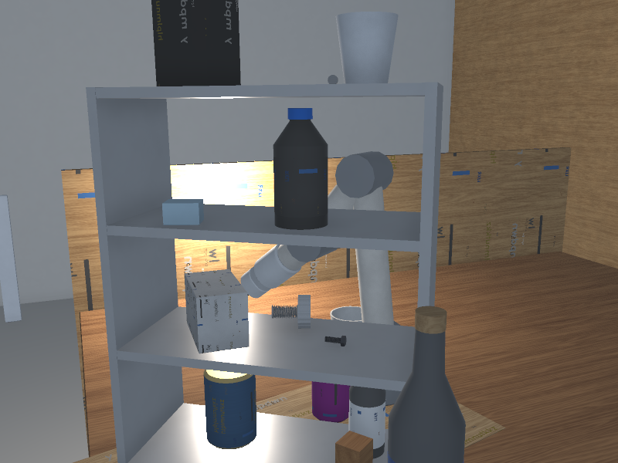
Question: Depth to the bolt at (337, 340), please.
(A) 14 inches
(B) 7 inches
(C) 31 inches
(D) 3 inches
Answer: (C) 31 inches

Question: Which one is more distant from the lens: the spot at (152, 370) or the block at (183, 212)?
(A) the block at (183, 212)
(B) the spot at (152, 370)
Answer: (B) the spot at (152, 370)

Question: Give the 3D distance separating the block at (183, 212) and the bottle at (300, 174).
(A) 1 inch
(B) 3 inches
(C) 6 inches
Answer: (C) 6 inches

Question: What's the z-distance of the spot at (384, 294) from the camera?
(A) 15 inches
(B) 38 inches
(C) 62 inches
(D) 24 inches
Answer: (B) 38 inches

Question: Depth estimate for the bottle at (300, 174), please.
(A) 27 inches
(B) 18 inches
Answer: (A) 27 inches

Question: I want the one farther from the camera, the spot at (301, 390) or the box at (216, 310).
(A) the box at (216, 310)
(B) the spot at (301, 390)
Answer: (B) the spot at (301, 390)

